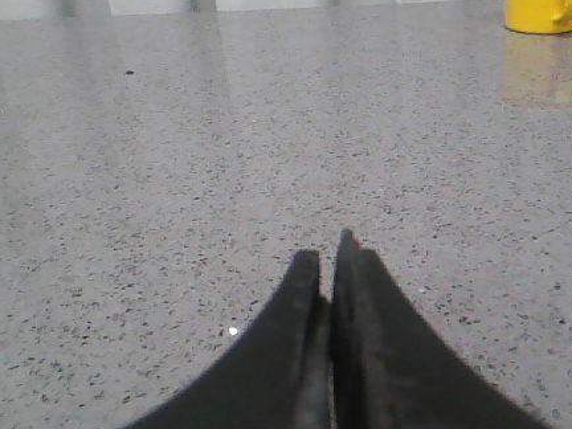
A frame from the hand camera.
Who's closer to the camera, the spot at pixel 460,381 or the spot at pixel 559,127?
spot at pixel 460,381
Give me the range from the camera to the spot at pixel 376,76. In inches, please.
18.5
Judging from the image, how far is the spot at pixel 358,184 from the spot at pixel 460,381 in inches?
9.9
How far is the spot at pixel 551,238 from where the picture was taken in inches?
10.5
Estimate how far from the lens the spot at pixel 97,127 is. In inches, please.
16.8
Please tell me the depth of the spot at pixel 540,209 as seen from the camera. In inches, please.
11.2
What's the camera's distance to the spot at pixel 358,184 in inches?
12.8
